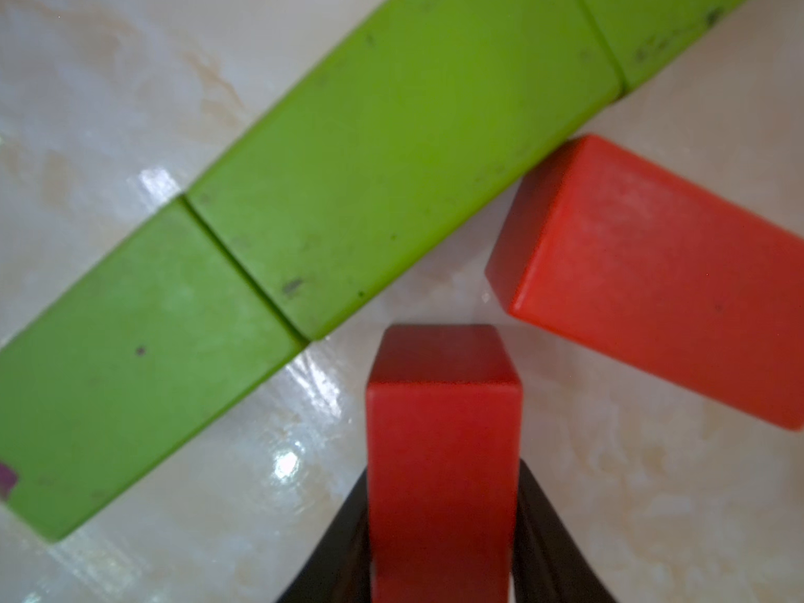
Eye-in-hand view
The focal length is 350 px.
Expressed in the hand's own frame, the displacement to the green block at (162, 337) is 0.045 metres to the left, 0.055 metres up and 0.016 metres back.
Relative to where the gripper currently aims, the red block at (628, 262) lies 0.030 metres to the right and 0.065 metres up.
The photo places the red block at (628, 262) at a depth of 0.057 metres.
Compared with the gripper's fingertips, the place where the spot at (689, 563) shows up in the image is lower.
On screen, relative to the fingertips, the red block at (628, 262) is higher.
